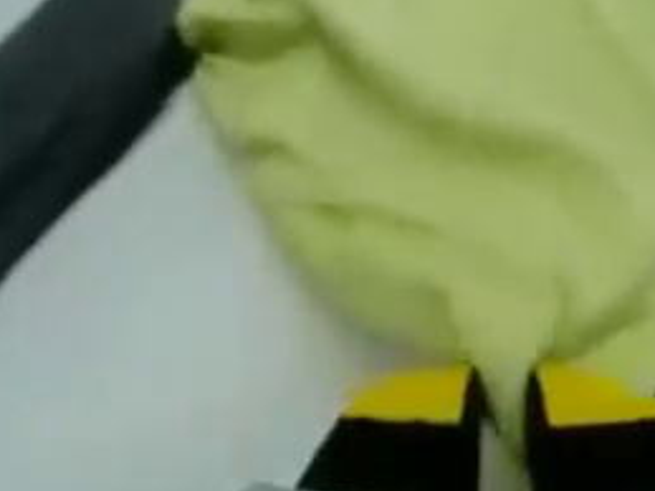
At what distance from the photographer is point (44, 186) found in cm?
21.0

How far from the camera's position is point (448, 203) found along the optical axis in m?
0.175

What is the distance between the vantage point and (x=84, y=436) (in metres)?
0.171

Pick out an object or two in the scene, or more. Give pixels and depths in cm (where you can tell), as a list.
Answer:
- yellow-green shirt [527,92]: 19.7 cm
- white table [46,408]

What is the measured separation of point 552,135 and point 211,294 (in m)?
0.136

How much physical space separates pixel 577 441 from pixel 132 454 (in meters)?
0.145

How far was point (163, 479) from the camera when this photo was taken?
0.164 metres

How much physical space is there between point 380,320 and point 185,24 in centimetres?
15.9

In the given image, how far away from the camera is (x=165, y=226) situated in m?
0.203

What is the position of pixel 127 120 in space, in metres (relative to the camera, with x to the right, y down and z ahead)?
(-0.091, -0.049, 0.224)

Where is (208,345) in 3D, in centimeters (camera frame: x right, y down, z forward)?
(-4.3, 3.5, 18.3)

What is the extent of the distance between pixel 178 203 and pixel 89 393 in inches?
3.20

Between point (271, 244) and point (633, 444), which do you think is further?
point (271, 244)

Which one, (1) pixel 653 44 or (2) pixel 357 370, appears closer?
(2) pixel 357 370

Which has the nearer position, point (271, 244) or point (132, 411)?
point (132, 411)

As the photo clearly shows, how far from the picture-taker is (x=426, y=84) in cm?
19.7

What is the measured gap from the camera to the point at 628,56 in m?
0.205

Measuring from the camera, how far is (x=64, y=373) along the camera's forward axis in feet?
0.594
